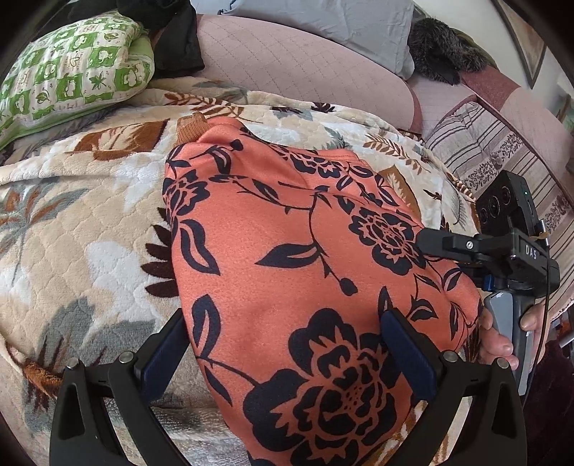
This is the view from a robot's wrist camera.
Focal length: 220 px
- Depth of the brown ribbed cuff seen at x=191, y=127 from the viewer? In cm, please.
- ~15.6 centimetres
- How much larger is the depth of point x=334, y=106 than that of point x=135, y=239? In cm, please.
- ~28.3 centimetres
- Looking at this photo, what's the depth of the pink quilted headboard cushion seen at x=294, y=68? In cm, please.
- ~34.6 centimetres
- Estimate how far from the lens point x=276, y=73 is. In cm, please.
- ~34.2 centimetres
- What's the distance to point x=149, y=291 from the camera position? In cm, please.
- ~12.4 centimetres
